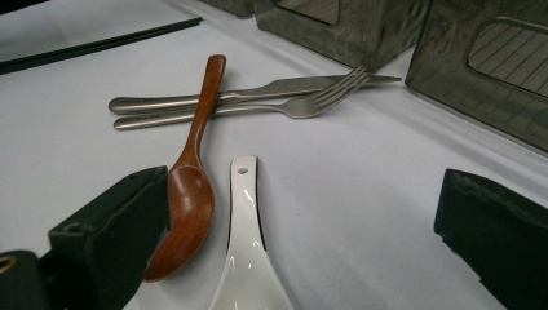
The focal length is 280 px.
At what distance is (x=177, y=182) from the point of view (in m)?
0.154

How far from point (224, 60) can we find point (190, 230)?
15.0 cm

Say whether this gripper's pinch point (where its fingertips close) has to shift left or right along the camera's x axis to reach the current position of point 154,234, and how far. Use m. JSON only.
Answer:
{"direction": "left", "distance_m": 0.041}

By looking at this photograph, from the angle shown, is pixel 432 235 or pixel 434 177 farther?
pixel 434 177

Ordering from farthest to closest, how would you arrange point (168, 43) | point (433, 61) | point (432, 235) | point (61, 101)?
1. point (168, 43)
2. point (61, 101)
3. point (433, 61)
4. point (432, 235)

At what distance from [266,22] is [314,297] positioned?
254 mm

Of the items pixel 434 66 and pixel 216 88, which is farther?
pixel 216 88

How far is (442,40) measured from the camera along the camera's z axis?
0.170m

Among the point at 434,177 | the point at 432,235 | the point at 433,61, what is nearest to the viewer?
the point at 432,235

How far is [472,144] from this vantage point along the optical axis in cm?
17.1

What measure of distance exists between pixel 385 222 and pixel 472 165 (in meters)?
0.066

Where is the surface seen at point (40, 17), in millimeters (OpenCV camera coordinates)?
(-332, -196, 398)

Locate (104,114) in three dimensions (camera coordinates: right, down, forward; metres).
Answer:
(-0.140, -0.034, 0.230)

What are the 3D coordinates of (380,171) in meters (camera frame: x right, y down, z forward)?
(0.063, 0.009, 0.164)

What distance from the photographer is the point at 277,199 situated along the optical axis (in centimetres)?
15.9

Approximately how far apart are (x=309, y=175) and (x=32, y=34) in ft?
1.373

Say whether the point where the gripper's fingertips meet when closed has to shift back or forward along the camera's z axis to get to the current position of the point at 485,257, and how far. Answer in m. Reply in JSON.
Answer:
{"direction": "back", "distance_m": 0.042}

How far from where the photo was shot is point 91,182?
0.598 feet

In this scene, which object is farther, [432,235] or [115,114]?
[115,114]

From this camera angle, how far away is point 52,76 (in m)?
0.282

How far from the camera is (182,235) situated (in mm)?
136

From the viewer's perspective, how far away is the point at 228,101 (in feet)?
0.709

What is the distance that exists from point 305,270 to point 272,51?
205mm

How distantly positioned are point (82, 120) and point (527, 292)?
27.6 centimetres

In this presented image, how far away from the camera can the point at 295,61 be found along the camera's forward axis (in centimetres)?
25.1

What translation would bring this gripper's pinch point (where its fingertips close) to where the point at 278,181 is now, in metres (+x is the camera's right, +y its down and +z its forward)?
(-0.006, 0.009, 0.055)

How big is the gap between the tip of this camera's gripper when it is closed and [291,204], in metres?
0.048
